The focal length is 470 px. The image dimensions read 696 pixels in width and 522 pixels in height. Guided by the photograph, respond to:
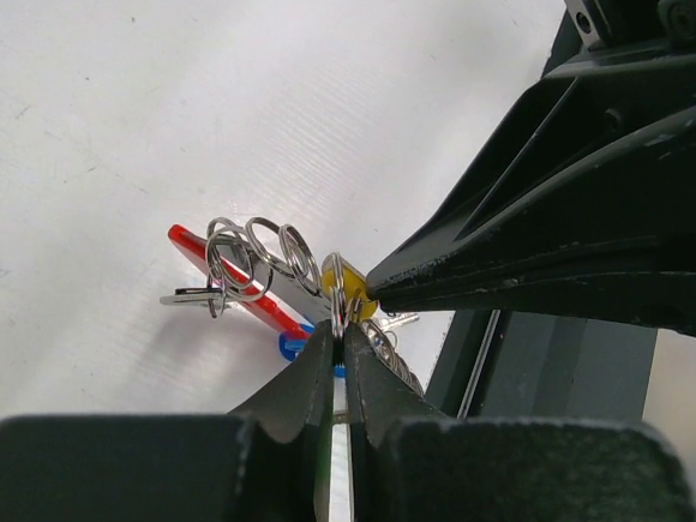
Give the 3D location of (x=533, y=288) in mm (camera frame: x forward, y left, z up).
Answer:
(109, -43, -6)

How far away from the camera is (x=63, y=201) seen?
0.235m

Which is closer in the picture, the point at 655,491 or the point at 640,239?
the point at 655,491

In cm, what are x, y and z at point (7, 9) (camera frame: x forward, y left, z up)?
(25.1, 18.0, 13.3)

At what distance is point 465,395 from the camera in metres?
0.295

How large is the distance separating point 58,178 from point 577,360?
0.340 meters

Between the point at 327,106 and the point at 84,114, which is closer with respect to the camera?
the point at 84,114

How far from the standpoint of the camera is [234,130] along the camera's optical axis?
281 millimetres

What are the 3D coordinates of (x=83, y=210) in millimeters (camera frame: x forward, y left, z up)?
(237, 134, 26)

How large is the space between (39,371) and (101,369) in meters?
0.026

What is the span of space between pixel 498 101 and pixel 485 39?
56 mm

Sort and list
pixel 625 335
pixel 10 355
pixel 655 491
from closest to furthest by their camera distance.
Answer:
pixel 655 491, pixel 10 355, pixel 625 335

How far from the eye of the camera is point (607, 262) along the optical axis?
94 millimetres

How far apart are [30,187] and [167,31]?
0.122 metres

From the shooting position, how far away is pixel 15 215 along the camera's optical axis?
0.739 ft

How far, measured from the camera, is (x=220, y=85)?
0.934ft

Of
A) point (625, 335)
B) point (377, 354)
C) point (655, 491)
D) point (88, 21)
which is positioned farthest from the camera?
point (625, 335)

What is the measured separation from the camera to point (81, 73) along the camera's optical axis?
25.6 centimetres

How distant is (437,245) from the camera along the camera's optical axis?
13.2cm

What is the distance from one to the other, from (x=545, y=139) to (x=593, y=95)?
0.047 feet

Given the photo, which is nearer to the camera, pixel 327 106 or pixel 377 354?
pixel 377 354

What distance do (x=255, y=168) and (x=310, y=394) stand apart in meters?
0.212

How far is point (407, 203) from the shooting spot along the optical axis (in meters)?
0.312
